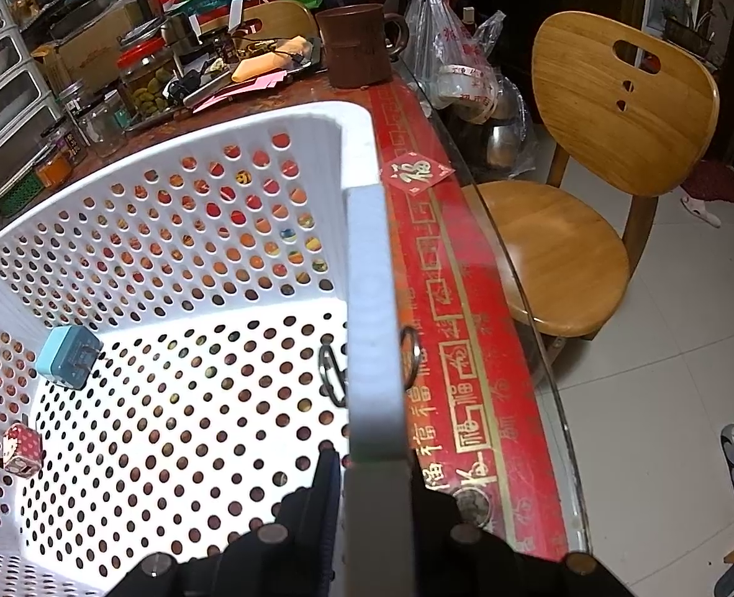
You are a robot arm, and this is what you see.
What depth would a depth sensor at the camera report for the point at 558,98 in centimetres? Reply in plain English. The estimated depth of the point at 558,98 from the camera is 71.4 centimetres.
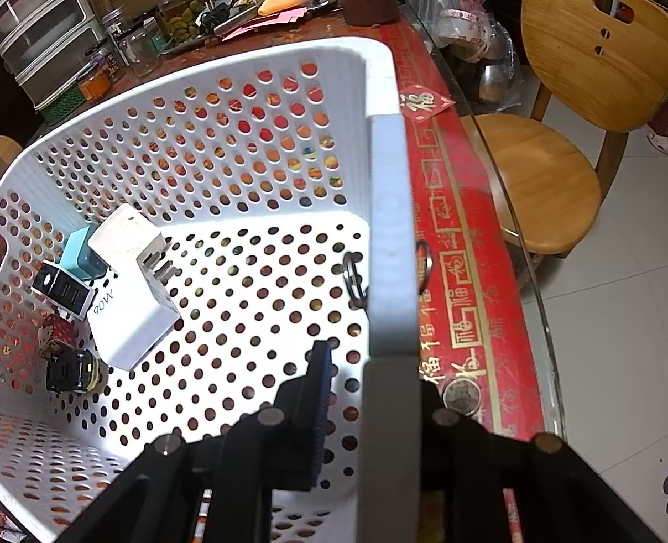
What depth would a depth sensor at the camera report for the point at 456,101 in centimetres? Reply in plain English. The estimated depth of the point at 456,101 from the camera is 29.6 centimetres.
